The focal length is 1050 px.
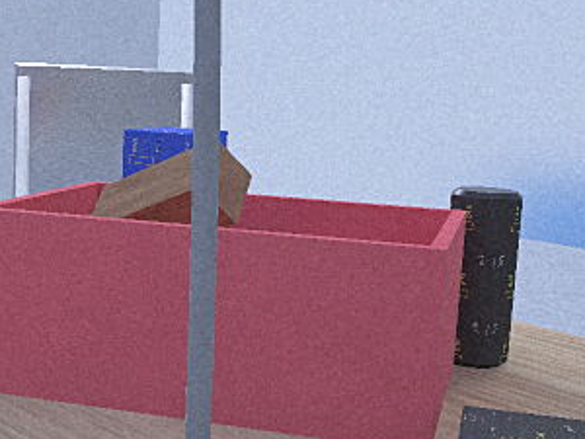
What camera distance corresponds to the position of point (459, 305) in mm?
803

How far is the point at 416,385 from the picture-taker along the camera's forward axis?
23.99 inches

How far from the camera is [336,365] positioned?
618 millimetres

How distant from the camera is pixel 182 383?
2.100 ft

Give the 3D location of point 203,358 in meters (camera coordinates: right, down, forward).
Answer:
(-0.037, 0.058, 0.433)

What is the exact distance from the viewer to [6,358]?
0.664m

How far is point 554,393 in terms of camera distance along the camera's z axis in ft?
2.477

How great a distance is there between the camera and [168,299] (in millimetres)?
636

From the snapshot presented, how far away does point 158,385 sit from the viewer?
2.112 feet

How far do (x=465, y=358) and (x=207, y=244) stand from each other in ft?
1.391

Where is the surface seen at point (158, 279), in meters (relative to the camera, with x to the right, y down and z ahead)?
(-0.081, 0.037, 0.635)

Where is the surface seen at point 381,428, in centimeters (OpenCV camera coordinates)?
(5.2, 12.2, 61.7)

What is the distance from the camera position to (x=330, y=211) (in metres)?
0.802
